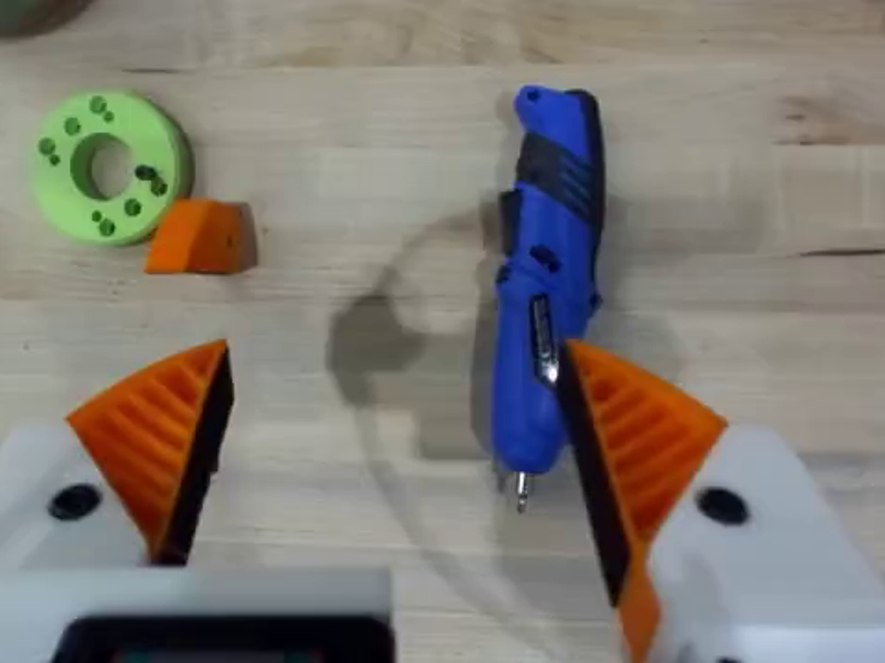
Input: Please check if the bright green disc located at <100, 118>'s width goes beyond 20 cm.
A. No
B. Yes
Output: A.
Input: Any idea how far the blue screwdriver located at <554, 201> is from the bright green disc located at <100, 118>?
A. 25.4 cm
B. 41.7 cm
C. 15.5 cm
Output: A.
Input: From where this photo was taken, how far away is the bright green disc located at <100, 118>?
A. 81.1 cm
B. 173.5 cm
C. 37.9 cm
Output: C.
